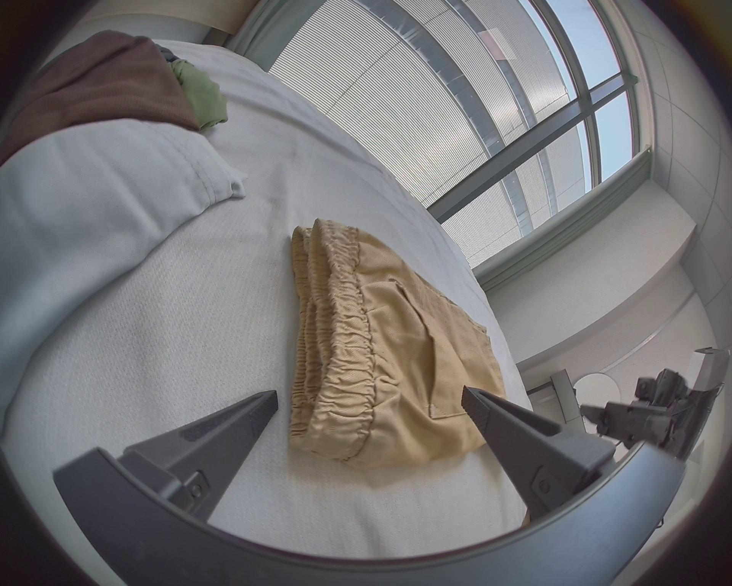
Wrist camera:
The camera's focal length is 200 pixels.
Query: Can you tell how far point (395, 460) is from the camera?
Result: Roughly 9.1 cm
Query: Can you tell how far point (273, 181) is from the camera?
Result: Roughly 18.1 cm
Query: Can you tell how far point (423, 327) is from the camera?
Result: Roughly 14.0 cm
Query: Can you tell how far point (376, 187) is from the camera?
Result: Roughly 46.2 cm
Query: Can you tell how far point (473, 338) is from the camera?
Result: Roughly 30.4 cm
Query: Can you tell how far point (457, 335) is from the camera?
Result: Roughly 27.2 cm
